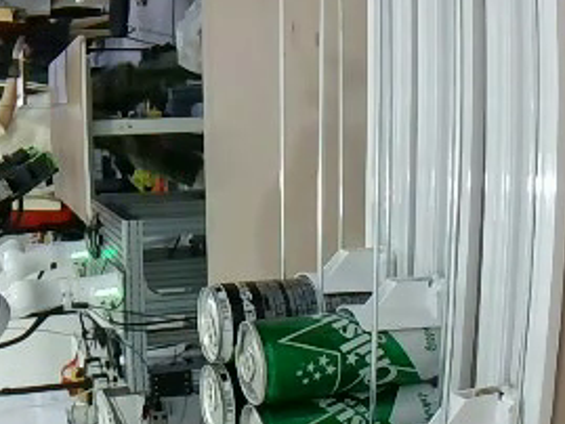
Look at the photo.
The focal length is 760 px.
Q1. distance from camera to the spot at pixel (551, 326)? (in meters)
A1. Around 0.402 meters.

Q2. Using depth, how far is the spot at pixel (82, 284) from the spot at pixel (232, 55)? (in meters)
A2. 1.983 meters or so.

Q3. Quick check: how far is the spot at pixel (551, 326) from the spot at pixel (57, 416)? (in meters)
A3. Roughly 2.863 meters in a straight line.

